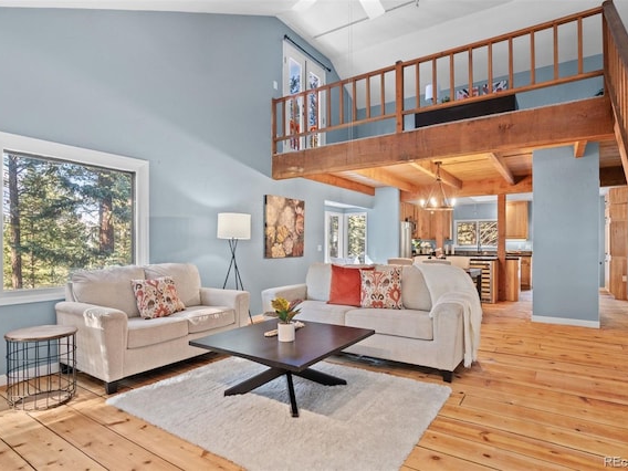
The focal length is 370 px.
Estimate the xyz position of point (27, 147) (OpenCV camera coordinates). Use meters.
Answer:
(-2.40, -0.73, 3.13)

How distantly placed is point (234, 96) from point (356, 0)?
248cm

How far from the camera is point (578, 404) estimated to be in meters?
2.51

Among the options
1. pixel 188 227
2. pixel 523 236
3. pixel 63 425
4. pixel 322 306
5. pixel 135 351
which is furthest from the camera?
pixel 523 236

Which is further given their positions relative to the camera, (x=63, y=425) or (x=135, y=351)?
(x=135, y=351)

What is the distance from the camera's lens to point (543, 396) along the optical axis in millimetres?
2635

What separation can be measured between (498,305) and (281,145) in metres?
4.65

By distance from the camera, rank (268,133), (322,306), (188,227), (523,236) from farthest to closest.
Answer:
(523,236), (268,133), (188,227), (322,306)

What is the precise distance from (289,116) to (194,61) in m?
1.91

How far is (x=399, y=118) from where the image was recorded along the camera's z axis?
452cm

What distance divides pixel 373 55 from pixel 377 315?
18.9 ft

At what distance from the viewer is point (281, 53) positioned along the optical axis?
6024mm

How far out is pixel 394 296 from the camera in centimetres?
359

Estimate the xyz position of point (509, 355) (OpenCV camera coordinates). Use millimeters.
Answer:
(1930, 1185, 3606)

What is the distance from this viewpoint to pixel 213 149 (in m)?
4.87

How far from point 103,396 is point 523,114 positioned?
4544 mm

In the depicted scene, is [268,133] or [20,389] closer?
[20,389]

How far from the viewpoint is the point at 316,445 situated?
1.99 metres

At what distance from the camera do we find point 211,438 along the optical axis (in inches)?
82.4

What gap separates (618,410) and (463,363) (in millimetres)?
1040

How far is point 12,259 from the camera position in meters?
3.10

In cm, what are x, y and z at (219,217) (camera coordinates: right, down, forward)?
(-114, -22, 449)

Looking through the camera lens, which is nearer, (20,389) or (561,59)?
(20,389)
